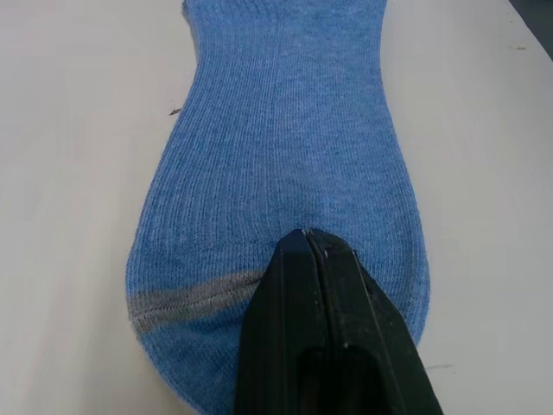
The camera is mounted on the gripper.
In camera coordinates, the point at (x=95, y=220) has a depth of 4.9 inches.
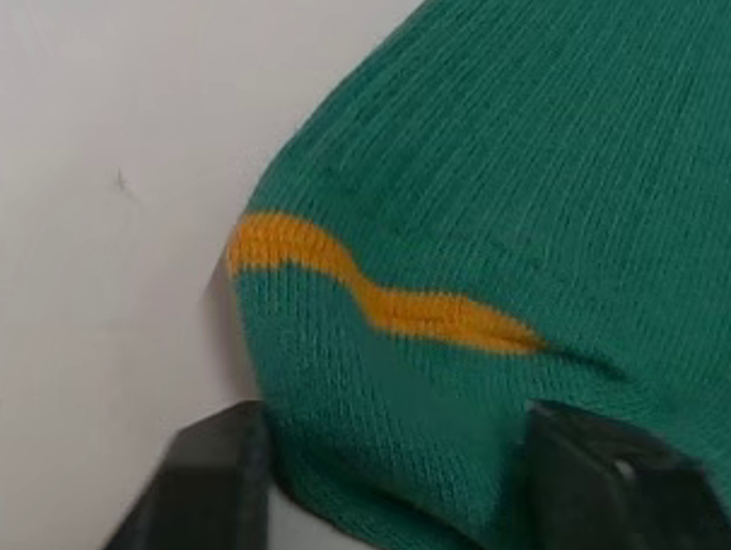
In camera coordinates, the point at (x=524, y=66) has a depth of 5.3 inches.
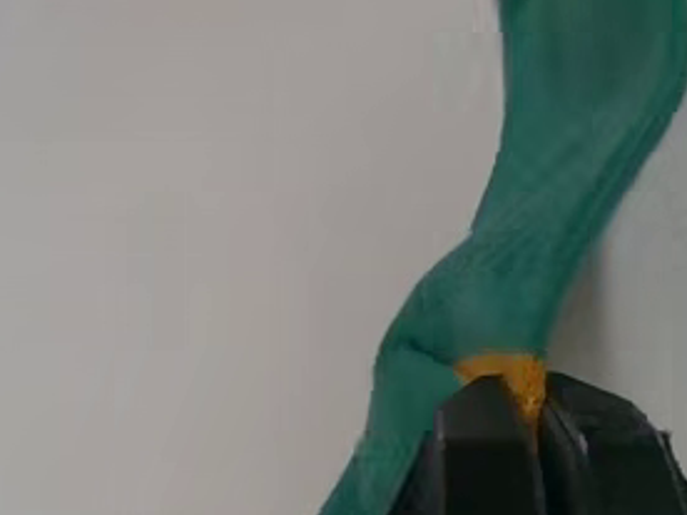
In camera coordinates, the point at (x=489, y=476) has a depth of 2.8 inches.
